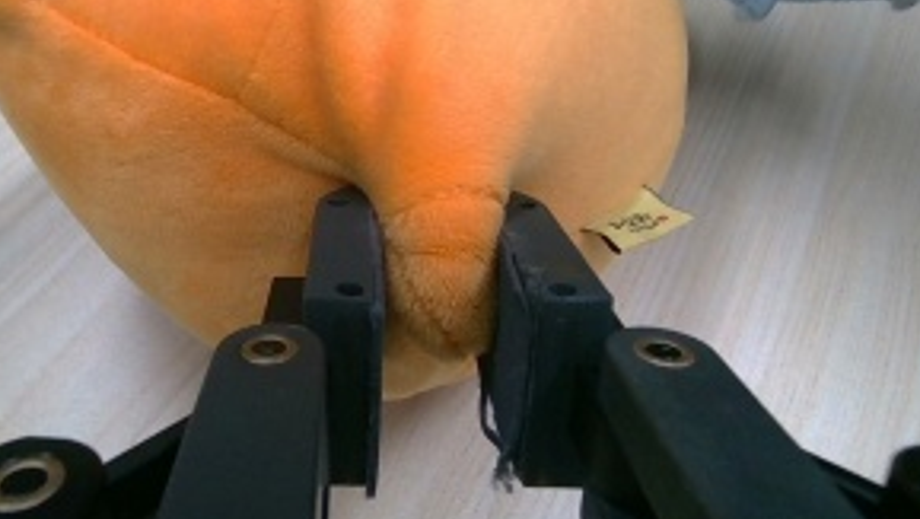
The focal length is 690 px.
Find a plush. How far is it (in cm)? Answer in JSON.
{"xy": [288, 11], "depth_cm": 8.9}
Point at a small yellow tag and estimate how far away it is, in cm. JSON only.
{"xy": [651, 218], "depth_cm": 10.4}
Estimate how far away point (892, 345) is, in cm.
17.6
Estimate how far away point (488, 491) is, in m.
0.150
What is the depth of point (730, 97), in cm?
23.0
